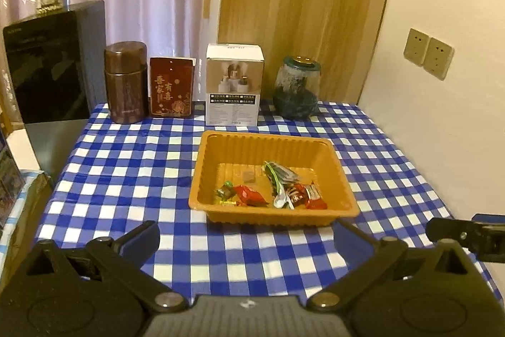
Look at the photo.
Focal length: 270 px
In reality, the orange tray is 27.2 centimetres wide.
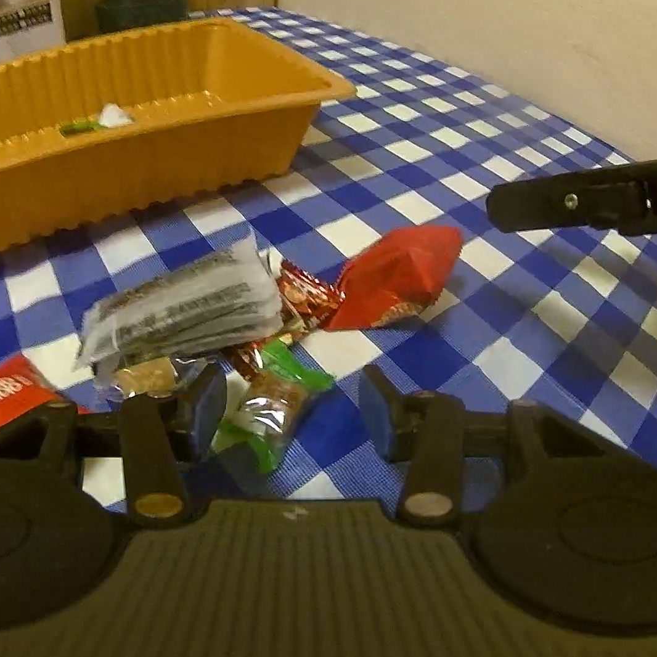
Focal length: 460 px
In reality, the red packet near column 386, row 285 is 3.4 centimetres wide.
